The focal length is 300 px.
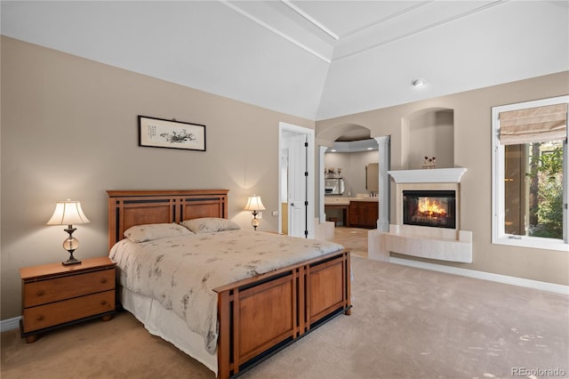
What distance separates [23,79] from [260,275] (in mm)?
2994

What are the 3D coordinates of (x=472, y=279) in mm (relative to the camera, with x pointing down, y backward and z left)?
(1299, -4266, -2708)

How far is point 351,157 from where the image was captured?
9.99 m

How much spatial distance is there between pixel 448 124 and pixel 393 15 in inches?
89.9

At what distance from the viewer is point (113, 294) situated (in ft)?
9.77

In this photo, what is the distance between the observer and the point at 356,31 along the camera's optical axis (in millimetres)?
4055

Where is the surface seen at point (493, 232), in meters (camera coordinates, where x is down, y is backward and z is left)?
(0.61, -4.22, -2.98)

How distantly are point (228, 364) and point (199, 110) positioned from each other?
341 centimetres

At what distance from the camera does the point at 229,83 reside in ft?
14.7

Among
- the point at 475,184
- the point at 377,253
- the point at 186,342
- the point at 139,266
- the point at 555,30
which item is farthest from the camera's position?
the point at 377,253

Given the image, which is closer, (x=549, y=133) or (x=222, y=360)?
(x=222, y=360)

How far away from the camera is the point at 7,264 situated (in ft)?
9.24

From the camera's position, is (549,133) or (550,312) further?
(549,133)

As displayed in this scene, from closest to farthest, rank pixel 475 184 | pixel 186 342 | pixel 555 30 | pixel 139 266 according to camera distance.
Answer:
pixel 186 342, pixel 139 266, pixel 555 30, pixel 475 184

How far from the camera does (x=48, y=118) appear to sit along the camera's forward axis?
3025 millimetres

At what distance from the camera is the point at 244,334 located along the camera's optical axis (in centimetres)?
208

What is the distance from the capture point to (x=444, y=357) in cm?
231

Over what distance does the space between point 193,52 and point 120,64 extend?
869mm

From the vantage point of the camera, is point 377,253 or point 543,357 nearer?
point 543,357

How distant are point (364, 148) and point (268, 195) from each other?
500cm

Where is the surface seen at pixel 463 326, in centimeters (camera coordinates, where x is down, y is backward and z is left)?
(130, -282, -171)

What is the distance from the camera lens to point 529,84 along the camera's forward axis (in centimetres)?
392

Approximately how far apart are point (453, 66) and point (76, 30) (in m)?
4.67
